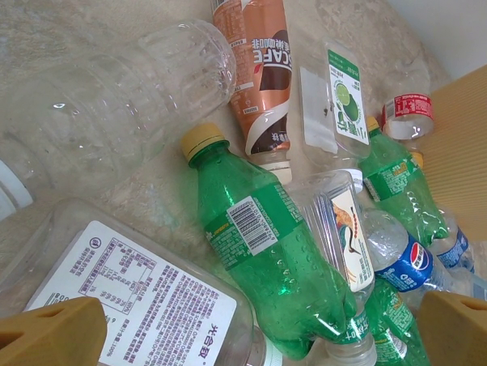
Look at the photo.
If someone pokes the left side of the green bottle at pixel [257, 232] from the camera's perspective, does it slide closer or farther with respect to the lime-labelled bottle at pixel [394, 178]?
closer
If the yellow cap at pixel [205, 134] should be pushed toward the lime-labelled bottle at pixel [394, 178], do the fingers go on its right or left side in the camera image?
left
